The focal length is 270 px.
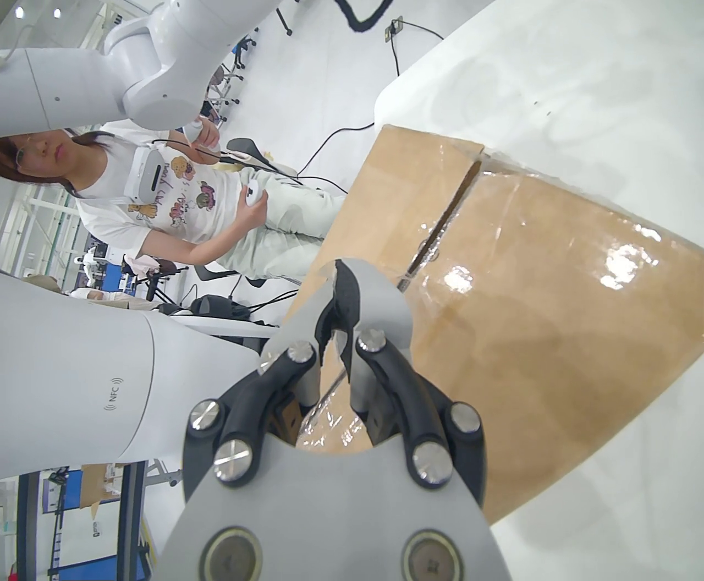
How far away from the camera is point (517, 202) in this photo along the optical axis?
0.13 meters

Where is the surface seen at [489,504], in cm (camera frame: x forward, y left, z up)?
(12.0, -7.3, -11.2)

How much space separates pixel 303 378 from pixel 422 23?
1.83 metres

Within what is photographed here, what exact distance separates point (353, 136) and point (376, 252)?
1493 millimetres

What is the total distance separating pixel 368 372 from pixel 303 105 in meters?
2.38

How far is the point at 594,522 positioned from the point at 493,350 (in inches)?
8.29

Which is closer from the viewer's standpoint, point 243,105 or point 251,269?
point 251,269

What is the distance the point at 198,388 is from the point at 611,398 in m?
0.44

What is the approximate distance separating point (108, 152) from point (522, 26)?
937mm

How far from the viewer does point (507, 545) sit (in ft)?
0.67

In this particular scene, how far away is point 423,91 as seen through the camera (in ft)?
1.29

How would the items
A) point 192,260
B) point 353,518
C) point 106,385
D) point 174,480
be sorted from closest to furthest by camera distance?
point 353,518
point 106,385
point 192,260
point 174,480

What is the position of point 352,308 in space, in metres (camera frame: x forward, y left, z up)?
(0.093, -0.003, -0.011)

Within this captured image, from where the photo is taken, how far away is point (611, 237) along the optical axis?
101mm

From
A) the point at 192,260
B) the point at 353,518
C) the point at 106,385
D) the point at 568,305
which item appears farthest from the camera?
the point at 192,260

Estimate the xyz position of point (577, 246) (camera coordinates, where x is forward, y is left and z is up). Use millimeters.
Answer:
(110, -105, 14)

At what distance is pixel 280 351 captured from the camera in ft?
0.28

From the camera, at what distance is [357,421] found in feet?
0.63

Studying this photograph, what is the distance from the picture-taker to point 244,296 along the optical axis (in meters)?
2.15

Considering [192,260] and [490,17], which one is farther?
[192,260]

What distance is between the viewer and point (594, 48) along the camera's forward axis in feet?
0.74

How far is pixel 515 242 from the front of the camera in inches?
5.11

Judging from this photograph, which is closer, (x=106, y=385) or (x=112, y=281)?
(x=106, y=385)
